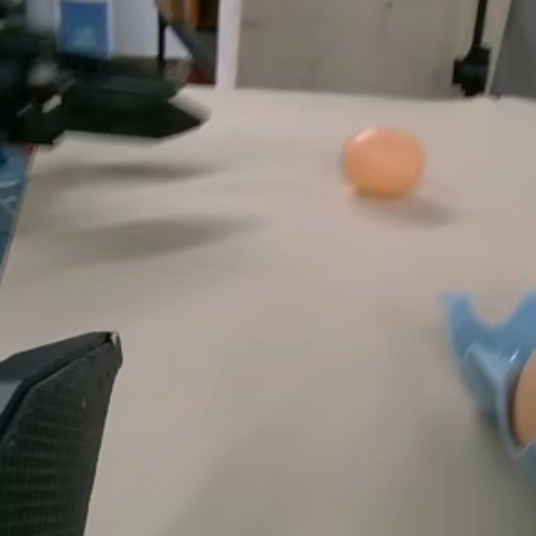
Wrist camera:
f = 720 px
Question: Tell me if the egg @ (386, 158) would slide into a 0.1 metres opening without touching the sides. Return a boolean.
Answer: true

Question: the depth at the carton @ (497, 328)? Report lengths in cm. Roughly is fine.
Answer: That's 26 centimetres.

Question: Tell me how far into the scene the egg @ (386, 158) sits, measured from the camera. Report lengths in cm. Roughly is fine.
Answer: Somewhere near 41 centimetres.

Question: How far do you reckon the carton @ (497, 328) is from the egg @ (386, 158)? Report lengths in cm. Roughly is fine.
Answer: Roughly 18 centimetres in a straight line.

